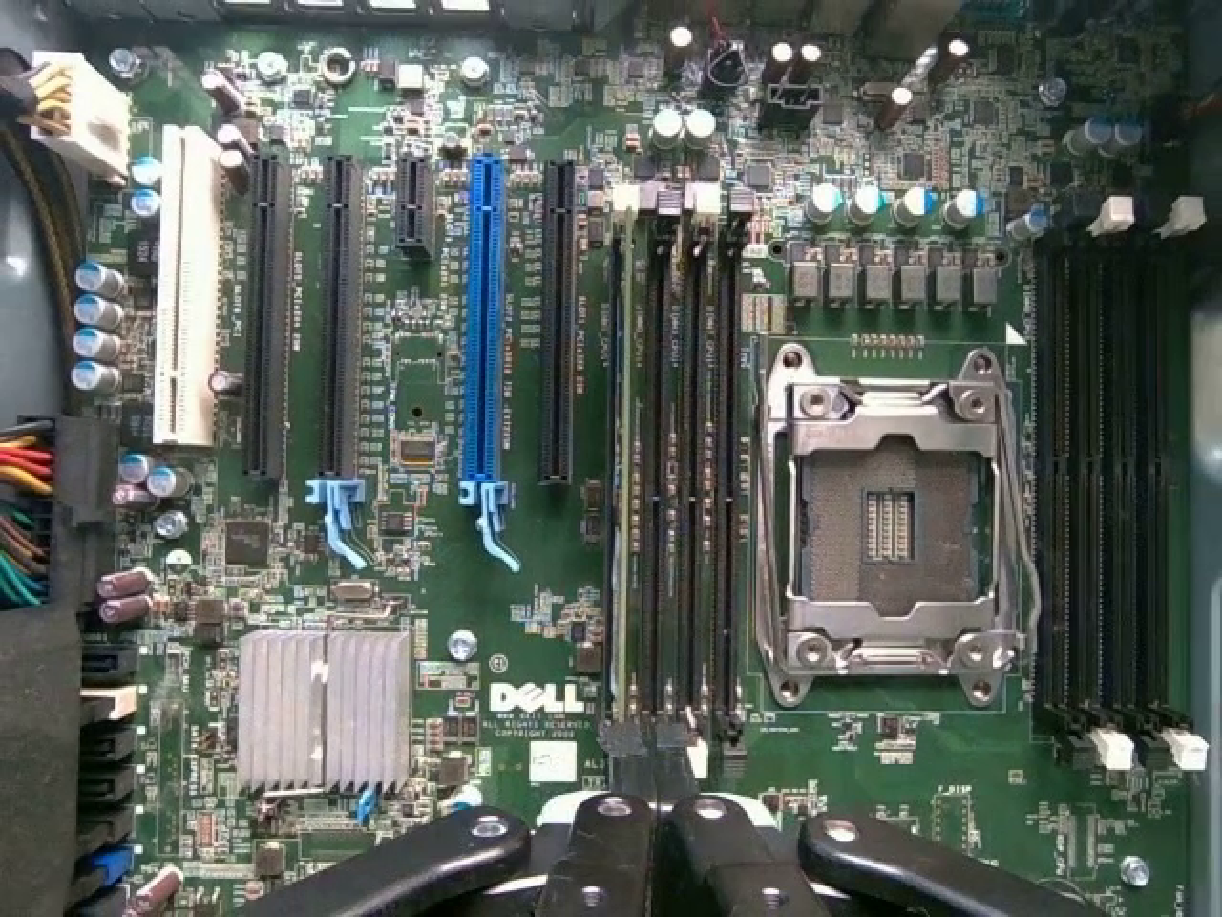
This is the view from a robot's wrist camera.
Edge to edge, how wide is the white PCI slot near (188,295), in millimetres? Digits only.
16
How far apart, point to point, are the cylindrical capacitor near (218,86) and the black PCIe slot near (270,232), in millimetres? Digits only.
42
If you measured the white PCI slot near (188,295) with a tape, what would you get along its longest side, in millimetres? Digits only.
86
